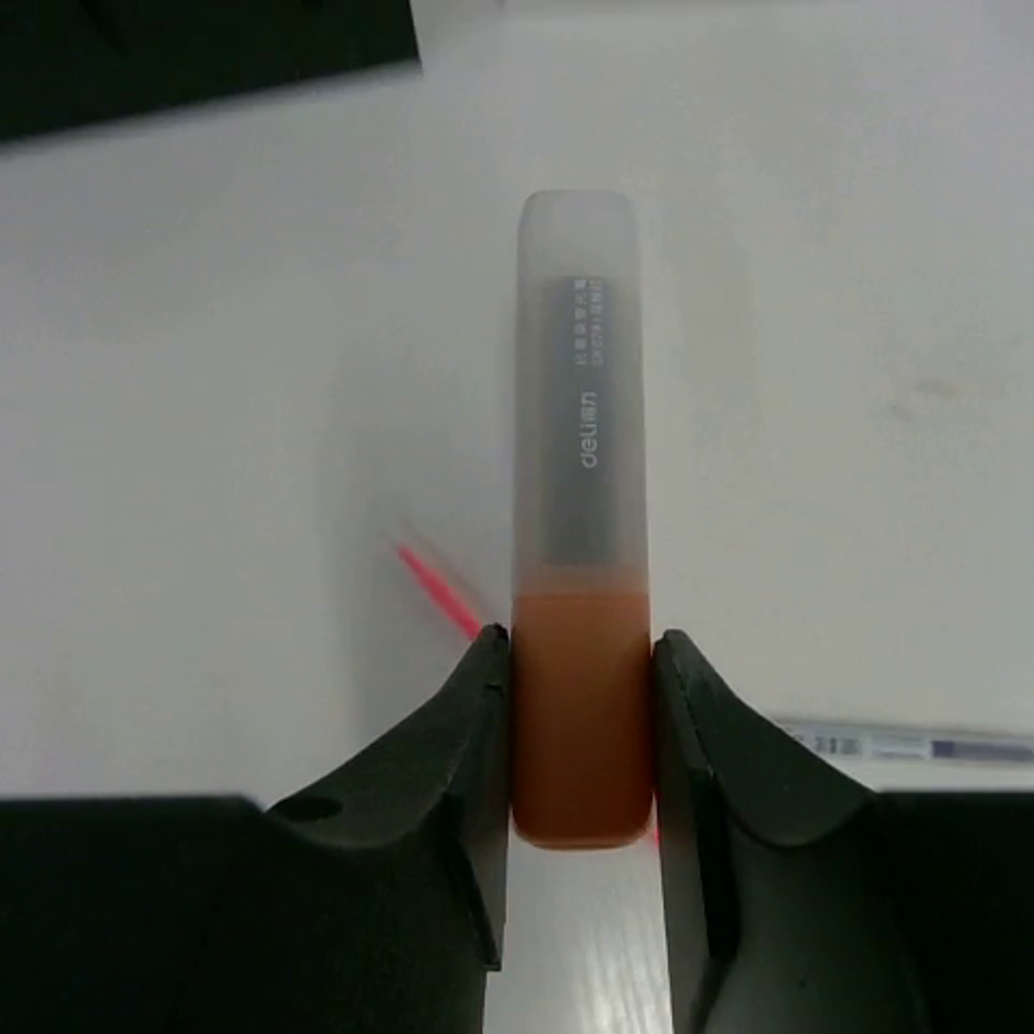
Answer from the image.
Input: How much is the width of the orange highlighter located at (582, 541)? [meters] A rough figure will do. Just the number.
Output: 0.02
